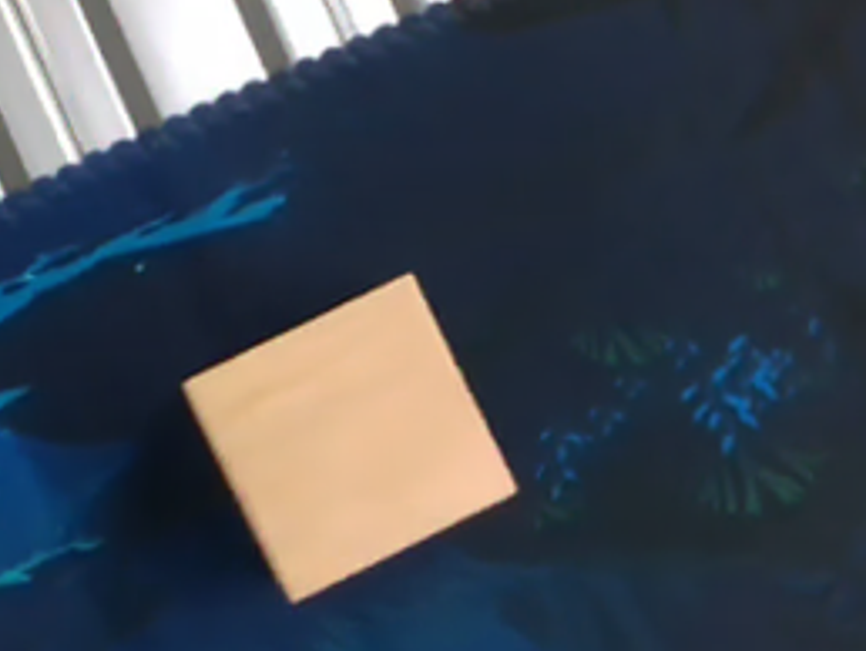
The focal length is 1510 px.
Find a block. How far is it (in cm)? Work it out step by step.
Pixel: (350, 437)
Edges: (233, 496), (465, 382)
Size in pixels = sqrt((465 - 233)^2 + (496 - 382)^2) = 258 px
True size: about 6.2 cm
Depth = focal length * true size / size in pixels = 1510 * 6.2 / 258 = 36.3 cm
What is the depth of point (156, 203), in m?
0.421
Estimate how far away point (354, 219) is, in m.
0.423
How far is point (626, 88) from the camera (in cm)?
42.8
